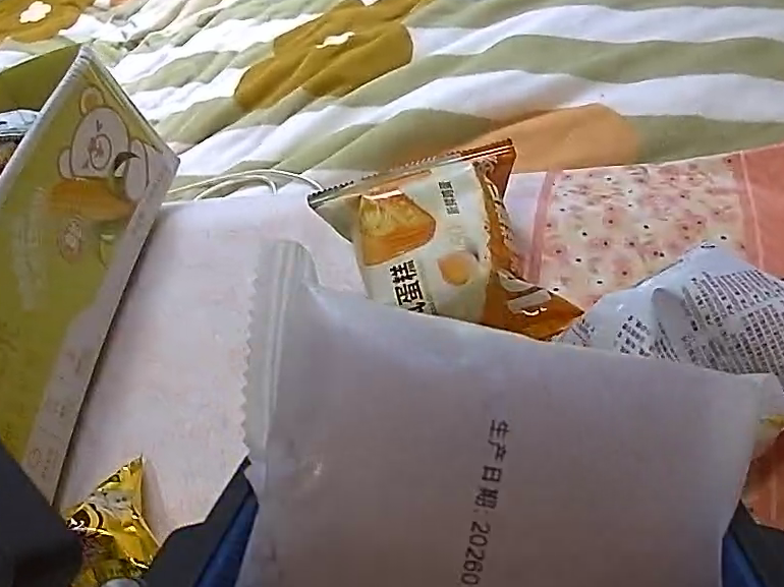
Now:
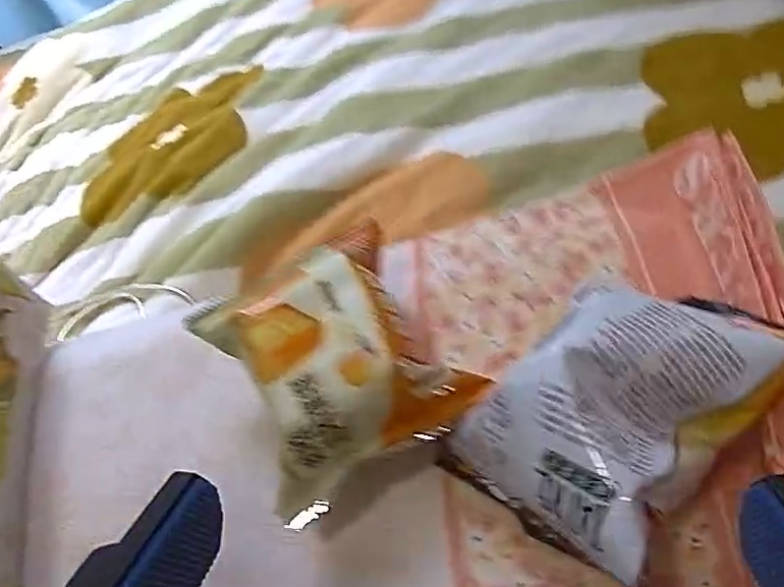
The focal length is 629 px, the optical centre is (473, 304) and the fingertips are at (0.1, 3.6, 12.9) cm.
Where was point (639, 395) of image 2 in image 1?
[716, 352]
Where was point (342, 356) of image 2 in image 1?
[447, 254]
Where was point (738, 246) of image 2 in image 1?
out of view
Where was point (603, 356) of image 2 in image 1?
[690, 305]
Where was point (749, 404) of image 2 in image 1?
out of view
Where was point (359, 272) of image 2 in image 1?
[483, 182]
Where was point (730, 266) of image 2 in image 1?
out of view
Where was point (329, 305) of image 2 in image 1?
[446, 206]
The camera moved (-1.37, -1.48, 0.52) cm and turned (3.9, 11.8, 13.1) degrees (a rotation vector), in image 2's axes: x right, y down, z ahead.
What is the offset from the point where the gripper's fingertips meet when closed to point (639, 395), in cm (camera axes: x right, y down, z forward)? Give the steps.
Same point in image 1: (716, 352)
Lens distortion: too large to triangulate
Depth ~ 20.7 cm
Right of the camera ~ 5.6 cm
Down from the camera ~ 3.1 cm
From the fingertips = (right, down, depth) - fingertips = (5.6, 3.1, 20.7) - (0.1, 3.6, 12.9) = (5.5, -0.5, 7.8) cm
Would closing now pinch that exact spot? no
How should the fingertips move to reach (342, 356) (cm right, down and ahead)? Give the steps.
Same point in image 1: (447, 254)
Lens distortion: small
With the camera's turn undone = (447, 254) rotated by (-3.9, -11.8, -13.1) degrees = (309, 318)
Shift in y = 318 - 356 = -38 px
Pixels from centre = 318 - 304 = 14 px
Depth = (focal length * move down - pixels from centre * move ahead) / shift = (629 * (-1.48) - 14 * 0.52) / (-38) = (-930.92 - 7.28) / (-38) = -938.2 / (-38) = 24.7 cm
Right of the camera ~ -5.3 cm
Down from the camera ~ 2.1 cm
From the fingertips = (right, down, depth) - fingertips = (-5.3, 2.1, 24.7) - (0.1, 3.6, 12.9) = (-5.4, -1.5, 11.8) cm
Would closing now pinch that exact spot? no
